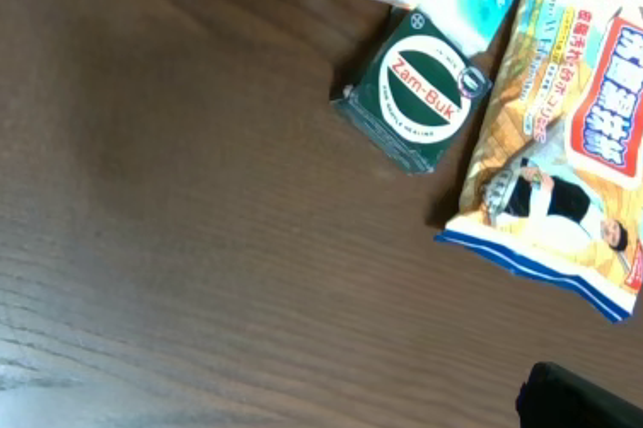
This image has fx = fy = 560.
1. Looking at this photo, what's the depth of the packet seen at x=573, y=164 (cm)? Reply in plain English.
The packet seen at x=573, y=164 lies at roughly 29.4 cm from the camera.
2. Which way must you shift to be aligned with the packet seen at x=573, y=164: left or right? Reply in plain English.
To line up with the packet seen at x=573, y=164, the gripper must shift right.
